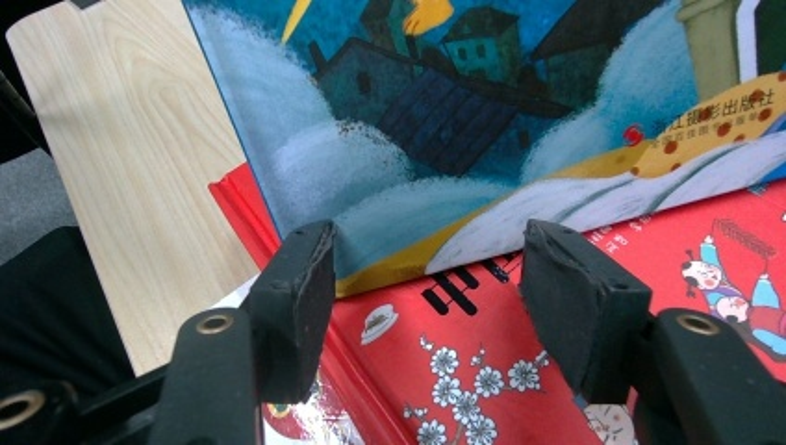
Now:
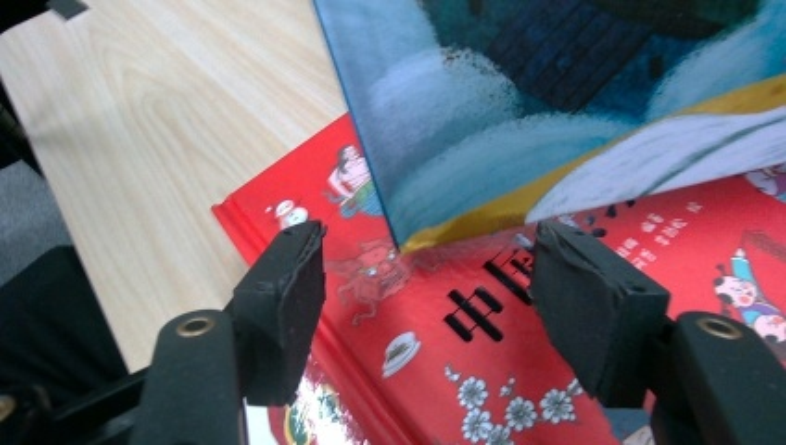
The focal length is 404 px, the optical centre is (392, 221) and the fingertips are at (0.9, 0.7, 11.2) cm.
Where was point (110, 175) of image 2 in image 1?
[115, 156]
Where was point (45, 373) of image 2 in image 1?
[42, 346]
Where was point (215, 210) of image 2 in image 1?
[212, 188]
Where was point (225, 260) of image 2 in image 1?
[220, 238]
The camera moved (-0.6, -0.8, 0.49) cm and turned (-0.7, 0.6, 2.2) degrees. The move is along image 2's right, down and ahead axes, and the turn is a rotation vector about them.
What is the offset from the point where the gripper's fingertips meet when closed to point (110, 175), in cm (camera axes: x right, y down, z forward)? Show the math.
Match in image 1: (115, 156)
Lens distortion: small
Without the rotation = (115, 156) rotated by (0.7, -0.6, -2.2) degrees = (106, 161)
Shift in y = 161 − 175 = -14 px
Pixels from centre = 161 − 221 = -60 px
Depth = (focal length × move down − pixels from centre × move ahead) / shift = (404 × (-0.8) − (-60) × 0.49) / (-14) = (-323.2 − (-29.4)) / (-14) = -293.8 / (-14) = 21.0 cm
Right of the camera = (x − centre x) × depth / focal length = (110 − 392) × 21.0 / 404 = -14.7 cm
Down from the camera = (y − centre y) × depth / focal length = (175 − 221) × 21.0 / 404 = -2.4 cm
From the fingertips = (right, down, depth) − fingertips = (-14.7, -2.4, 21.0) − (0.9, 0.7, 11.2) = (-15.6, -3.1, 9.8) cm
Between the fingers? no
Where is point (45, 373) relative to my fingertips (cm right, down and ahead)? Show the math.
Match in image 1: (42, 346)
Lens distortion: small
Without the rotation = (42, 346) rotated by (0.7, -0.6, -2.2) degrees = (41, 355)
Shift in y = 355 − 373 = -18 px
Pixels from centre = 355 − 221 = 134 px
Depth = (focal length × move down − pixels from centre × move ahead) / shift = (404 × (-0.8) − 134 × 0.49) / (-18) = (-323.2 − 65.66) / (-18) = -388.86 / (-18) = 21.6 cm
Right of the camera ≈ -18.7 cm
Down from the camera ≈ 8.2 cm
From the fingertips = (right, down, depth) − fingertips = (-18.7, 8.2, 21.6) − (0.9, 0.7, 11.2) = (-19.6, 7.5, 10.4) cm
Between the fingers? no
